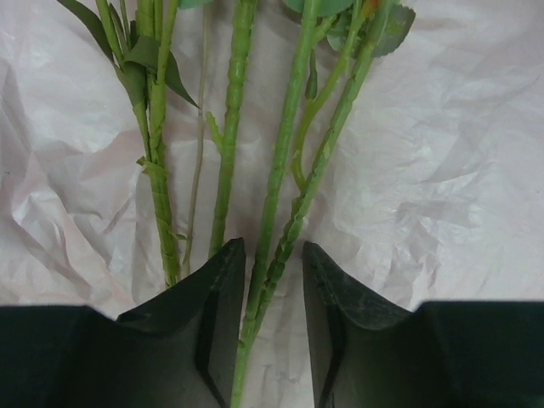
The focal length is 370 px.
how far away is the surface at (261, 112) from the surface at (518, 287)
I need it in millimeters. About 120 millimeters, straight-line.
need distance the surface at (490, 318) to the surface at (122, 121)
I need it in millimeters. Roughly 149 millimeters in a straight line.
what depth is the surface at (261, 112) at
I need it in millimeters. The depth is 139 millimeters.
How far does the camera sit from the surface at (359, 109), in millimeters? It's 137 millimeters away.
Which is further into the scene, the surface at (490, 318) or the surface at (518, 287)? That's the surface at (518, 287).
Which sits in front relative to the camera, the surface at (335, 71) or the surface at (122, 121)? It looks like the surface at (335, 71) is nearer.
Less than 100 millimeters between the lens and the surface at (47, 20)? Nope.
